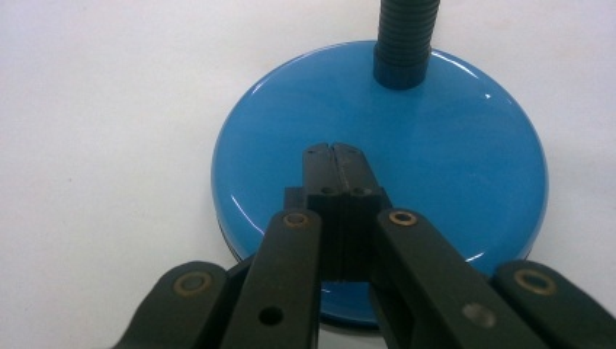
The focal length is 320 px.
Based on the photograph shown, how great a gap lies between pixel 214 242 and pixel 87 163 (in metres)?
0.092

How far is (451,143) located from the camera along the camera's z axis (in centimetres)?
12.8

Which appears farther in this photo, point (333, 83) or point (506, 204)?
point (333, 83)

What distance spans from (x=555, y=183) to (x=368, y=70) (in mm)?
99

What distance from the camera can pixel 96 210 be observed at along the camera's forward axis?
15.5 cm

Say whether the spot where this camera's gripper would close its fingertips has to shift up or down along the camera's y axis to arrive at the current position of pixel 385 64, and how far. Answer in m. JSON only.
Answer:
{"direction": "up", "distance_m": 0.058}

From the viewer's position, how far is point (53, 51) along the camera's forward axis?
23.4 centimetres

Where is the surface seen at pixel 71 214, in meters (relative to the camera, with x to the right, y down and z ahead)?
(-0.116, 0.019, 0.154)

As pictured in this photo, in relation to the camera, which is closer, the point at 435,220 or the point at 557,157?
the point at 435,220

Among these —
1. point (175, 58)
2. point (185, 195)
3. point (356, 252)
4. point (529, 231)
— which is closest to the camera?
point (356, 252)

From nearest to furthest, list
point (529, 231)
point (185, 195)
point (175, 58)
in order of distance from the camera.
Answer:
point (529, 231)
point (185, 195)
point (175, 58)

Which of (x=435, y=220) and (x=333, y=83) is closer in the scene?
(x=435, y=220)

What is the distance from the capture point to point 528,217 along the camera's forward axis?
0.363ft

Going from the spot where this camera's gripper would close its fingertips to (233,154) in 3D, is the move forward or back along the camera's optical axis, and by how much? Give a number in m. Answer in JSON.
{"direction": "forward", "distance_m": 0.023}

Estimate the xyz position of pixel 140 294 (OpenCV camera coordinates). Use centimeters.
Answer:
(-6.9, 4.9, 13.0)

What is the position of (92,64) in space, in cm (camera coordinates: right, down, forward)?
(-15.2, -7.8, 22.1)

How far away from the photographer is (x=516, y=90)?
0.564 feet

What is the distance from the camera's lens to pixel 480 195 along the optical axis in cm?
11.5

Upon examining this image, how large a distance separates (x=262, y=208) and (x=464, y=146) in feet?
0.276

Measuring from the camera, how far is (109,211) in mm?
154

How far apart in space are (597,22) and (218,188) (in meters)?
0.250

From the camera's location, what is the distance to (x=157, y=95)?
197 millimetres

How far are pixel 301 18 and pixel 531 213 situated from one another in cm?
19.3

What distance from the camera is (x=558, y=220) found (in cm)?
13.1

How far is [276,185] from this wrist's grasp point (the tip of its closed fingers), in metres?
0.024

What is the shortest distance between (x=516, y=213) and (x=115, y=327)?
0.158 meters

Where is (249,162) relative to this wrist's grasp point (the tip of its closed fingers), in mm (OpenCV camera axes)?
(-33, -14, 20)
